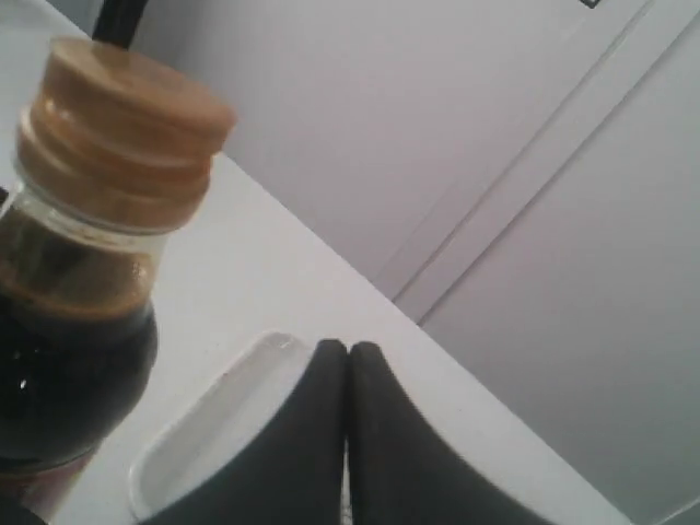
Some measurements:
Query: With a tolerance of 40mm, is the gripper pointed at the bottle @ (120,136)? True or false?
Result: False.
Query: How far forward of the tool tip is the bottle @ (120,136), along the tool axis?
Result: Roughly 0.8cm.
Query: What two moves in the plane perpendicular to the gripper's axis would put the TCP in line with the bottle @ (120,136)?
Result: 4.5cm to the left; 5.3cm up.
